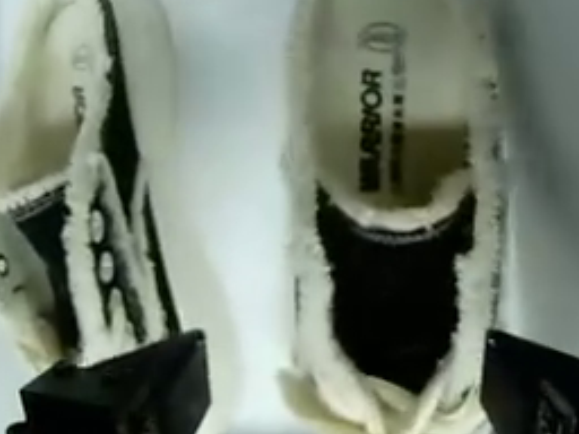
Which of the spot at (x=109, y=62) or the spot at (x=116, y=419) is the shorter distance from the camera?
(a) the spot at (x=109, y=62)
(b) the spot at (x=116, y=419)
b
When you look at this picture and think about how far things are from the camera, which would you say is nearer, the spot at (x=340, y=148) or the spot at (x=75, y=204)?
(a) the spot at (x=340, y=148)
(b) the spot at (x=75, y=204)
b
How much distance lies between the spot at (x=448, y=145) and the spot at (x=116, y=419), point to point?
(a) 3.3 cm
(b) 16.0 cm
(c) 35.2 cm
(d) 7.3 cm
b
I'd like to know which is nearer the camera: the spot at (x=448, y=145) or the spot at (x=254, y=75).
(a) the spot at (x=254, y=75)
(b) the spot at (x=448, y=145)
b
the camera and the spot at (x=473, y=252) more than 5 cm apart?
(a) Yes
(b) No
a
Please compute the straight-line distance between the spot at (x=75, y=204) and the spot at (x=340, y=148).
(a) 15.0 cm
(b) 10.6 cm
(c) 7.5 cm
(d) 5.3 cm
b
